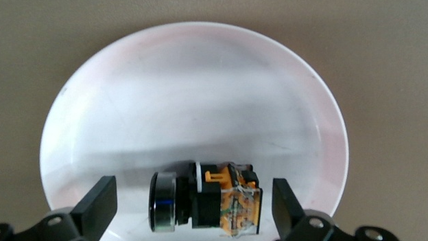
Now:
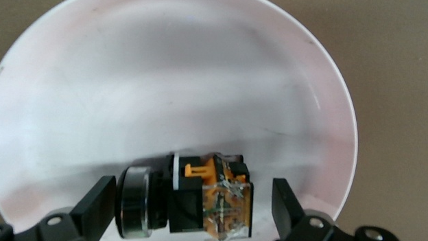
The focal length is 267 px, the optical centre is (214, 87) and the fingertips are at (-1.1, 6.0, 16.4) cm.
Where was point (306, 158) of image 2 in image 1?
[305, 169]
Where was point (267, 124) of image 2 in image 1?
[273, 139]
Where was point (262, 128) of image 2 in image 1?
[269, 142]
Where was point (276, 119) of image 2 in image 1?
[281, 135]
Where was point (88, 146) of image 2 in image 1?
[123, 153]
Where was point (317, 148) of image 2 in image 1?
[315, 161]
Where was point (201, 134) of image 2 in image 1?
[218, 146]
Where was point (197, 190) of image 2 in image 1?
[217, 193]
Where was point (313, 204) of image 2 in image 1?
[312, 205]
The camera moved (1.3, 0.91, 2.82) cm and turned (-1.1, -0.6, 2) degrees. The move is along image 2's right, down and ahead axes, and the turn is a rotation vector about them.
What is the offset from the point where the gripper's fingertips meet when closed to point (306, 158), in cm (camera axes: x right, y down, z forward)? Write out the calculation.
Match in image 1: (305, 169)
Lens distortion: small
Corrected for the turn = (305, 169) rotated by (1.1, 0.6, -2) degrees = (310, 160)
Parallax in x = 310 - 306 = 4 px, too small to triangulate
Depth ~ 15.0 cm
Right of the camera = (x - centre x) * depth / focal length = (306 - 214) * 15.0 / 267 = 5.2 cm
Down from the camera = (y - centre y) * depth / focal length = (158 - 87) * 15.0 / 267 = 4.0 cm
From the fingertips = (right, down, depth) - fingertips = (5.2, 4.0, 15.0) - (-1.1, 6.0, 16.4) = (6.3, -2.0, -1.4) cm
Between the fingers? no
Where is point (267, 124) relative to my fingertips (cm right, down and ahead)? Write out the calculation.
Match in image 1: (273, 139)
Lens distortion: small, but the shift is too small to rely on once the turn is undone
Depth ~ 14.6 cm
Right of the camera = (x - centre x) * depth / focal length = (267 - 214) * 14.6 / 267 = 2.9 cm
Down from the camera = (y - centre y) * depth / focal length = (124 - 87) * 14.6 / 267 = 2.0 cm
From the fingertips = (right, down, depth) - fingertips = (2.9, 2.0, 14.6) - (-1.1, 6.0, 16.4) = (4.0, -4.0, -1.8) cm
Between the fingers? no
